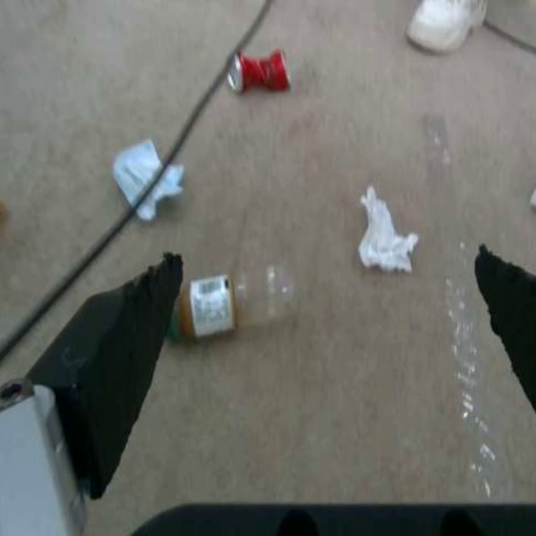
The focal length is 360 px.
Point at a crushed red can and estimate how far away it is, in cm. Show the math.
Location: (268, 73)
Edges: (228, 73), (287, 69)
Apparent size = √((287 - 228)² + (73 - 69)²) = 59 px
Actual size ≈ 11.0 cm
Distance = focal length · actual size / apparent size = 360 · 11.0 / 59 = 67.1 cm
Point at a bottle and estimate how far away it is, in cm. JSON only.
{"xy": [218, 304], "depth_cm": 41.9}
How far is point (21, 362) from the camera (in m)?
0.409
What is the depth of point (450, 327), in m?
0.499
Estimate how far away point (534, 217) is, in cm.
62.1
